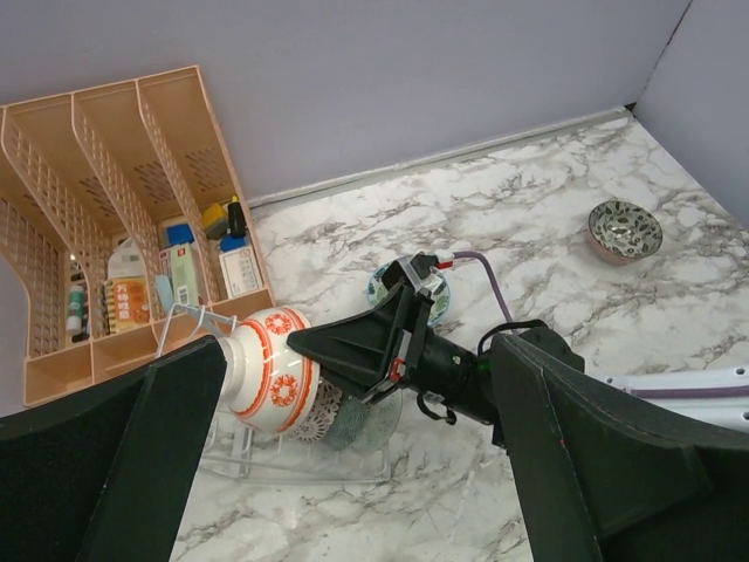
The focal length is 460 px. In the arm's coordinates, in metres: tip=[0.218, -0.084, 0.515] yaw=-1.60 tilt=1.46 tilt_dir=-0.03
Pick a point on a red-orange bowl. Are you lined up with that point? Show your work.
Red-orange bowl: at (272, 369)
Where the gripper would land if it went straight down: (371, 523)
Offset right in the picture ≈ -0.075 m
Offset up in the picture ≈ 0.078 m
Picture right, in the arm's axes = (cos(yaw), sin(yaw)) = (cos(-1.60), sin(-1.60)) = (-0.029, -1.000)
Picture up, in the arm's axes = (-sin(yaw), cos(yaw)) = (1.000, -0.029)
Move = offset right · picture right + offset up · picture up = -0.075 · (-0.029, -1.000) + 0.078 · (1.000, -0.029) = (0.080, 0.073) m
Goal = tip + move = (0.218, -0.084) + (0.080, 0.073) = (0.298, -0.011) m
Length of the move = √(0.080² + 0.073²) = 0.108 m
Lined up (within 0.02 m)? 0.108 ≥ 0.02, so no
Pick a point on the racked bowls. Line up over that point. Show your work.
Racked bowls: at (345, 419)
Where the gripper would land if it went straight down: (371, 523)
Offset right in the picture ≈ -0.027 m
Offset up in the picture ≈ 0.085 m
Picture right, in the arm's axes = (cos(yaw), sin(yaw)) = (cos(-1.60), sin(-1.60)) = (-0.029, -1.000)
Picture up, in the arm's axes = (-sin(yaw), cos(yaw)) = (1.000, -0.029)
Move = offset right · picture right + offset up · picture up = -0.027 · (-0.029, -1.000) + 0.085 · (1.000, -0.029) = (0.086, 0.025) m
Goal = tip + move = (0.218, -0.084) + (0.086, 0.025) = (0.304, -0.059) m
Length of the move = √(0.086² + 0.025²) = 0.090 m
Lined up before moving (within 0.02 m)? 0.090 ≥ 0.02, so no
